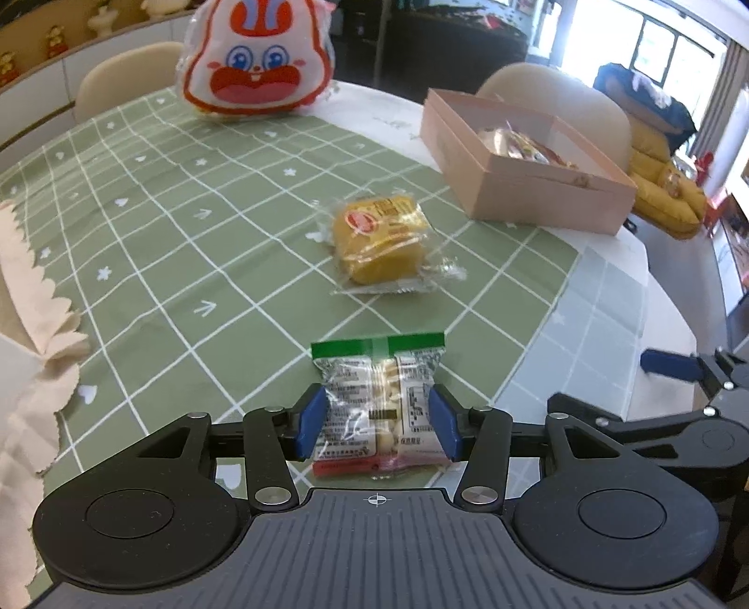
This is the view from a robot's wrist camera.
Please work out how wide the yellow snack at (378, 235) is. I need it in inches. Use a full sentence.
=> The yellow snack at (378, 235) is roughly 2.3 in across.
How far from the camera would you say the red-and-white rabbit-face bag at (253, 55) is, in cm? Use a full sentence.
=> The camera is separated from the red-and-white rabbit-face bag at (253, 55) by 34.5 cm.
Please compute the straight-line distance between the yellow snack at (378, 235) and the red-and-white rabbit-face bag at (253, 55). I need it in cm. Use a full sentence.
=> The Euclidean distance from the yellow snack at (378, 235) to the red-and-white rabbit-face bag at (253, 55) measures 34.8 cm.
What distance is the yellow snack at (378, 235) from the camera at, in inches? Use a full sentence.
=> The distance between the lens and the yellow snack at (378, 235) is 8.6 in.
